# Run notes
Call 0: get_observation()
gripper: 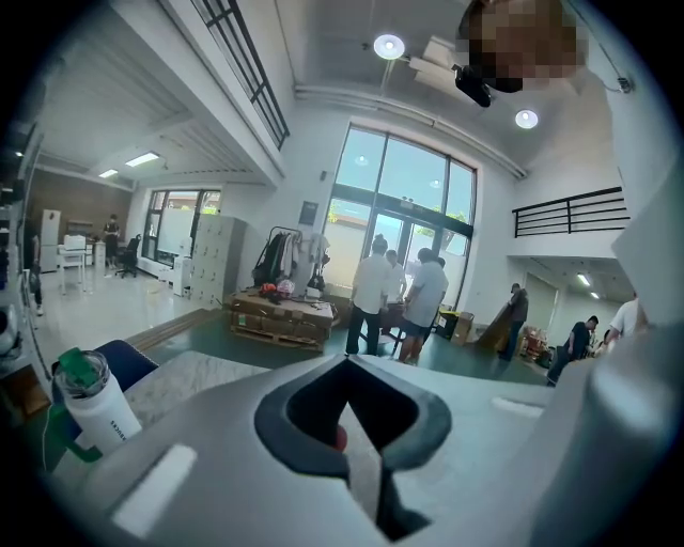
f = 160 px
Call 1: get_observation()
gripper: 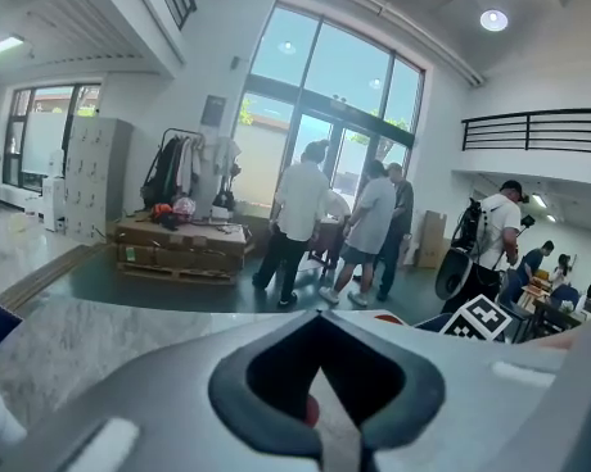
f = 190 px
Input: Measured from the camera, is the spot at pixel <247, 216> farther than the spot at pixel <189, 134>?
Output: yes
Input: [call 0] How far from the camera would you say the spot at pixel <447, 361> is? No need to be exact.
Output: 2.1 m
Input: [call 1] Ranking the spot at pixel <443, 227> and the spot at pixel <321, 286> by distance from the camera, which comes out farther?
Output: the spot at pixel <443, 227>
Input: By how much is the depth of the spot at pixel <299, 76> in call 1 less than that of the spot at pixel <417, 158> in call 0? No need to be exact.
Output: 0.4 m
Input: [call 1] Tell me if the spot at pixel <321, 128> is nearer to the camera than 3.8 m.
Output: yes
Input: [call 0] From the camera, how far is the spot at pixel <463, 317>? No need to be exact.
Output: 2.7 m
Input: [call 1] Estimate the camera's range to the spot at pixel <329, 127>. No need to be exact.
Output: 3.0 m
